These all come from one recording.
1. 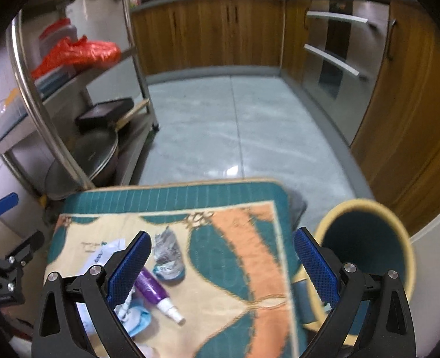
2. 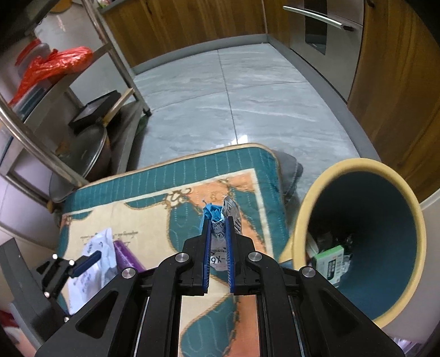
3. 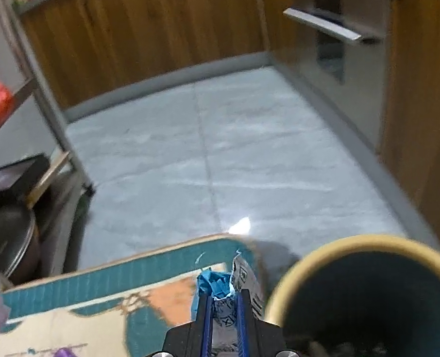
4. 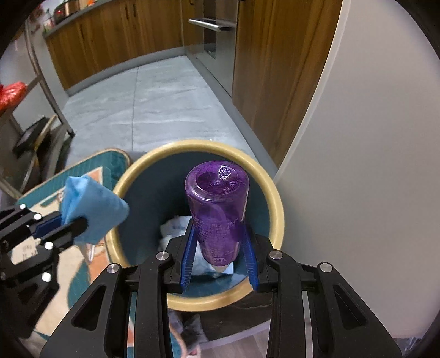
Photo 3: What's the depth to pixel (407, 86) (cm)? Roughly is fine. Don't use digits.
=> Forty-eight centimetres
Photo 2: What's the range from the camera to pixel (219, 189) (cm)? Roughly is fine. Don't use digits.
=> Twenty-six centimetres
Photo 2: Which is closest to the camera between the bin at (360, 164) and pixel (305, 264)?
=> Pixel (305, 264)
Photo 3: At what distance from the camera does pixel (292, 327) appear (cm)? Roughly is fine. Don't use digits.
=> Thirty-three centimetres
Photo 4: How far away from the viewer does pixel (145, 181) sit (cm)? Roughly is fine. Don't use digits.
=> Twenty-eight centimetres
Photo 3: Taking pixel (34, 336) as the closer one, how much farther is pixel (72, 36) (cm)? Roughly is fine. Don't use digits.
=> Ninety-seven centimetres
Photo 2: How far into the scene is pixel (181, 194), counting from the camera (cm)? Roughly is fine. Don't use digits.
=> Twenty-seven centimetres
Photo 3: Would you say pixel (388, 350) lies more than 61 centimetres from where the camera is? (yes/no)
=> No
